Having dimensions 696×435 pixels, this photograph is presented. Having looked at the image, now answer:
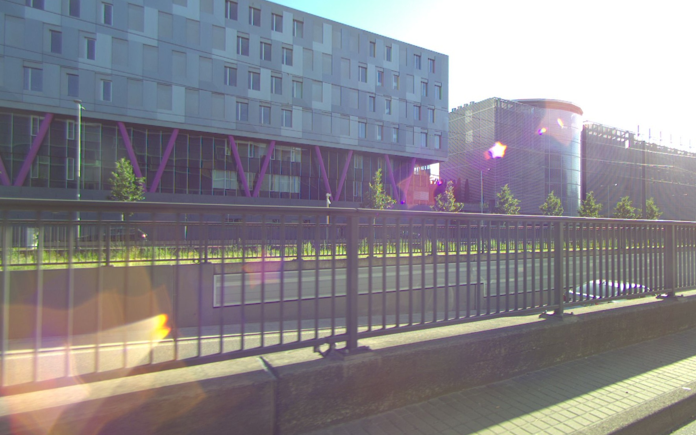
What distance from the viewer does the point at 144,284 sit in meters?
9.08

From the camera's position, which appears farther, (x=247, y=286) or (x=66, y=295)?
(x=247, y=286)

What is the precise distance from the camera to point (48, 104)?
37.4 m

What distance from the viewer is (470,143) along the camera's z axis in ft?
229

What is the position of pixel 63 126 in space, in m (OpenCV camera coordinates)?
(-27.47, -8.41, 38.63)

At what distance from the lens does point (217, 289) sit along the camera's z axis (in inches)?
386

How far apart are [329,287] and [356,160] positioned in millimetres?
44848

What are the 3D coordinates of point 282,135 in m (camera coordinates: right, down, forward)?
(-7.98, -9.72, 48.14)

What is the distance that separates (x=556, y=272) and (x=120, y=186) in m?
33.5

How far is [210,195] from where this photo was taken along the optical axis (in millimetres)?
44112

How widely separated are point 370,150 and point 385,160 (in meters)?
2.51

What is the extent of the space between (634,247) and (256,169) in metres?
45.9

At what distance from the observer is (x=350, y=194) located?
54.5m

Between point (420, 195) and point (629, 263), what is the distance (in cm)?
5735

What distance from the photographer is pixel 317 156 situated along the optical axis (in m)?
50.6

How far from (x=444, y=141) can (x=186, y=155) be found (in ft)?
123

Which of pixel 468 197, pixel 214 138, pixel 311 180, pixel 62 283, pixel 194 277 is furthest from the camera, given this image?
pixel 468 197

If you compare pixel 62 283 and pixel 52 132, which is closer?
pixel 62 283

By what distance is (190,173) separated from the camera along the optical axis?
4436cm

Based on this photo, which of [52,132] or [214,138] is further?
[214,138]

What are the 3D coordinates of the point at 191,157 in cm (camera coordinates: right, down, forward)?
(-1756, -648, 4422)

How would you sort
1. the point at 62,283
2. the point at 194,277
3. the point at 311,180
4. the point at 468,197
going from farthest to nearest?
the point at 468,197 → the point at 311,180 → the point at 194,277 → the point at 62,283

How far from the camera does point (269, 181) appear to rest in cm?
4892
